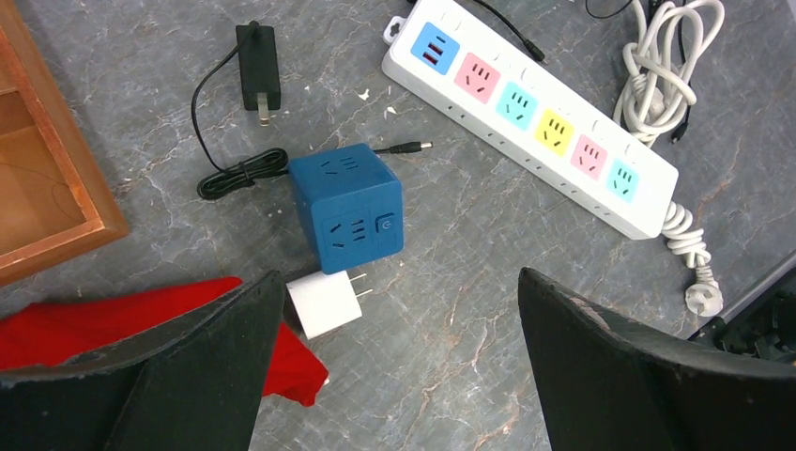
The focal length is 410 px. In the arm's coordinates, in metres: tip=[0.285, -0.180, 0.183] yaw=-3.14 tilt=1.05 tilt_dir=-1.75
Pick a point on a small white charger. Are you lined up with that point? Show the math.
Small white charger: at (324, 303)
Spot straight below the gripper: (340, 280)
Gap right in the picture: about -0.011 m
Gap up in the picture: about -0.015 m
Picture right, in the arm's axes = (cos(yaw), sin(yaw)) = (cos(-3.14), sin(-3.14)) = (-1.000, -0.002)
Picture up, in the arm's axes = (-sin(yaw), cos(yaw)) = (0.002, -1.000)
Move = gap right * picture right + gap up * picture up = -0.011 * (-1.000, -0.002) + (-0.015) * (0.002, -1.000) = (0.011, 0.015) m
Goal = tip + move = (0.285, -0.180) + (0.011, 0.015) = (0.296, -0.165) m
Distance to move = sqrt(0.011^2 + 0.015^2) = 0.019 m
Lined up (within 0.02 m)? 0.019 < 0.02, so yes
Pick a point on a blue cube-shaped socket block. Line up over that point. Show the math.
Blue cube-shaped socket block: at (348, 207)
Spot straight below the gripper: (340, 280)
Gap right in the picture: about -0.003 m
Gap up in the picture: about 0.044 m
Picture right, in the arm's axes = (cos(yaw), sin(yaw)) = (cos(-3.14), sin(-3.14)) = (-1.000, -0.002)
Picture up, in the arm's axes = (-sin(yaw), cos(yaw)) = (0.002, -1.000)
Move = gap right * picture right + gap up * picture up = -0.003 * (-1.000, -0.002) + 0.044 * (0.002, -1.000) = (0.003, -0.044) m
Goal = tip + move = (0.285, -0.180) + (0.003, -0.044) = (0.288, -0.224) m
Distance to move = sqrt(0.003^2 + (-0.044)^2) = 0.044 m
Lined up before moving (within 0.02 m)? 0.044 >= 0.02, so no
